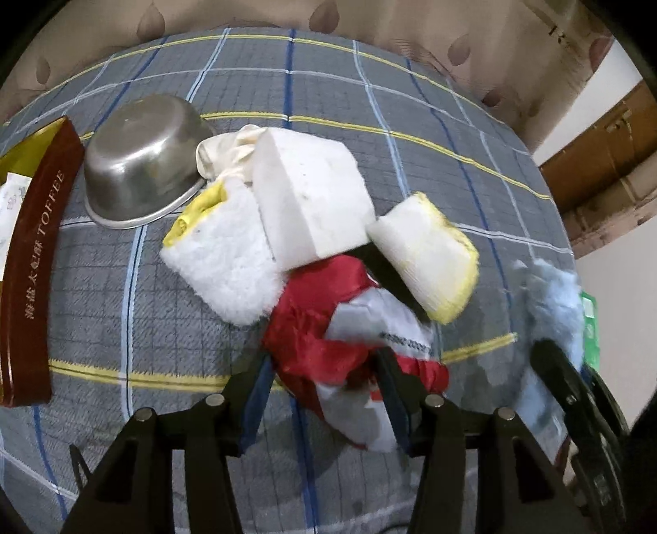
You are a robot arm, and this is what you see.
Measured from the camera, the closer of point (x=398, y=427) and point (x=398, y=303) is point (x=398, y=427).
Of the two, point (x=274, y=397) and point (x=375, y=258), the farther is point (x=375, y=258).
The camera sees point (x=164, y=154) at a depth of 12.2 cm.
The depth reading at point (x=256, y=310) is 12.0 cm.
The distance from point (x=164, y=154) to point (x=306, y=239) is 11.4 cm.
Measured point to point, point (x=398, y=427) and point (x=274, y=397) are 7.8 cm apart.
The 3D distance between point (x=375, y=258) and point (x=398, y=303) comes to 4.4 cm.
